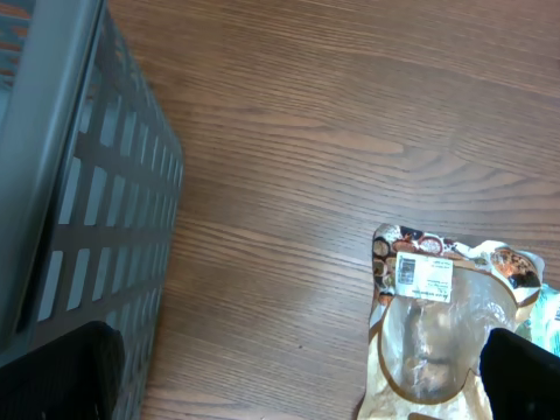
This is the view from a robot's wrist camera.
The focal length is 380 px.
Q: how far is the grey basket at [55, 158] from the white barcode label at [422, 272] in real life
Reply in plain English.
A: The estimated distance from the grey basket at [55, 158] to the white barcode label at [422, 272] is 30.5 cm.
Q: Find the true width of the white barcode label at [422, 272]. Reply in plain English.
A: The breadth of the white barcode label at [422, 272] is about 4.8 cm.
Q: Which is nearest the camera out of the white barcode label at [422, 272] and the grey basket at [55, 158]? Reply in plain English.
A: Between the grey basket at [55, 158] and the white barcode label at [422, 272], the nearer to the camera turns out to be the grey basket.
